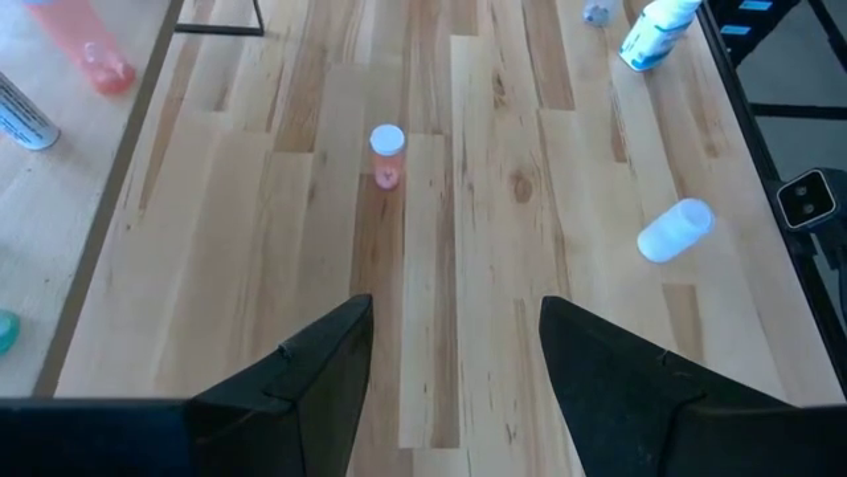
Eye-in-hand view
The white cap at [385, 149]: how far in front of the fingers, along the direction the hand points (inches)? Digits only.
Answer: 9.7
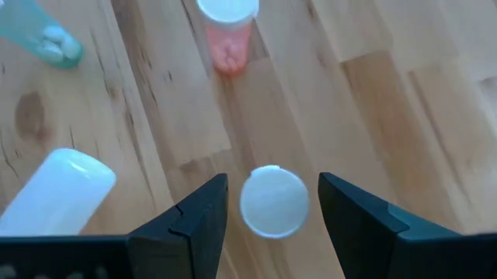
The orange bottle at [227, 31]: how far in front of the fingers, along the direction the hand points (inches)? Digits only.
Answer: 1.1
